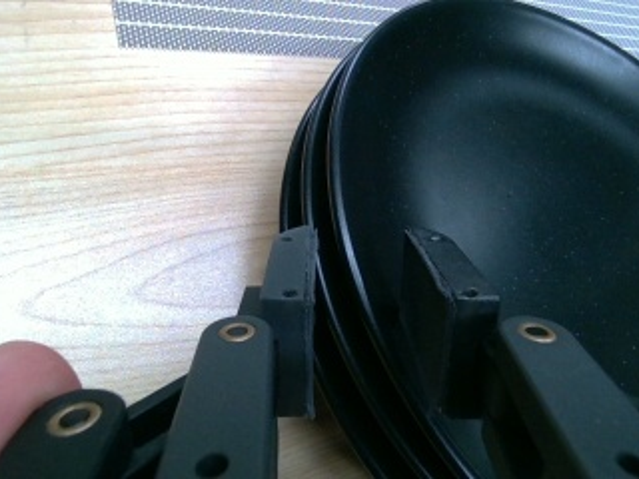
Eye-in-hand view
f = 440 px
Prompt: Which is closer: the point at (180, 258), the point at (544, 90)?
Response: the point at (180, 258)

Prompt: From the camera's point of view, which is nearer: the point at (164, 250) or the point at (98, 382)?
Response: the point at (98, 382)

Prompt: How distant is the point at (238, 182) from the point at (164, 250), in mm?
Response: roughly 36 mm

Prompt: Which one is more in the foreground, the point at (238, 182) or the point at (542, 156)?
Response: the point at (238, 182)

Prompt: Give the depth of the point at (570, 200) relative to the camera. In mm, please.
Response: roughly 182 mm

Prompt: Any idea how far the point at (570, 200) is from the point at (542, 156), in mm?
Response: roughly 22 mm

